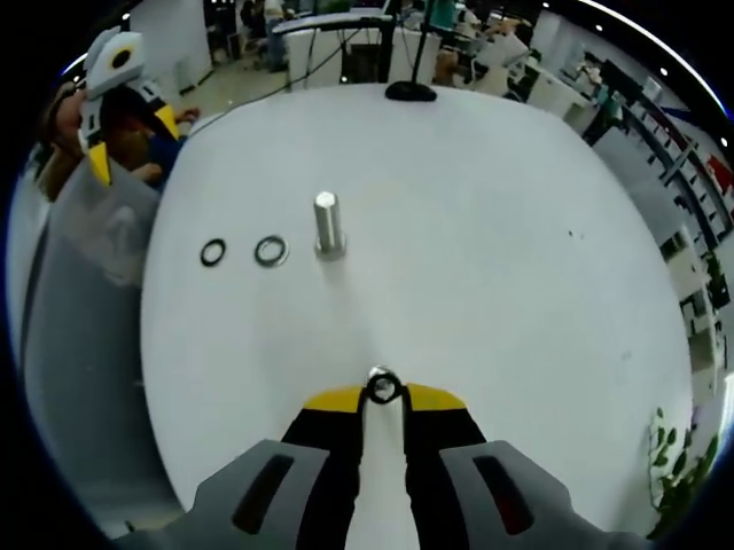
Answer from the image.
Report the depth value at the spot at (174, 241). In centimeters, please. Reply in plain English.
Along the camera's viewing axis, the spot at (174, 241) is 21.9cm out.
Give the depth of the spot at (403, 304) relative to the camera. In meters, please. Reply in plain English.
The camera is separated from the spot at (403, 304) by 0.213m.
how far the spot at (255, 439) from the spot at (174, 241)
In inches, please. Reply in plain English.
Going straight from the spot at (255, 439) to the spot at (174, 241) covers 9.5in.
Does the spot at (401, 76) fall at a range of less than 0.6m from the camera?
nope
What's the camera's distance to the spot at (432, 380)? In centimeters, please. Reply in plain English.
The spot at (432, 380) sits 18.6cm from the camera.
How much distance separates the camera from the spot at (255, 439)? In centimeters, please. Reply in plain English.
The spot at (255, 439) lies at roughly 15.1cm from the camera.
